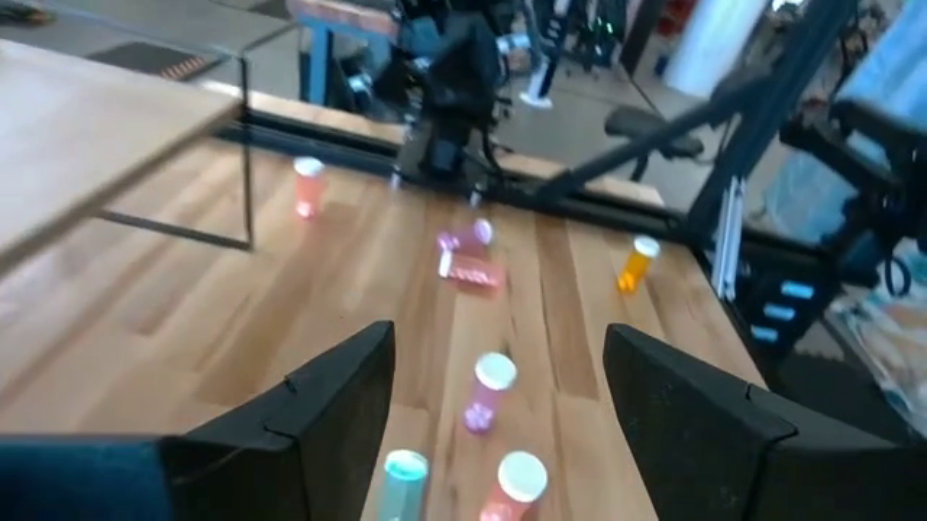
To move the view from the white cap @ (x=523, y=472) over to the pink bottle @ (x=310, y=183), should the frame pan right or left?
left

Scanning the image column by column from right to left, which do you reach first, the white cap @ (x=523, y=472) or the pink bottle @ (x=310, y=183)?
the white cap

Does reaching the white cap @ (x=523, y=472) with the camera take a longer move than reaching the pink bottle @ (x=310, y=183)?
no

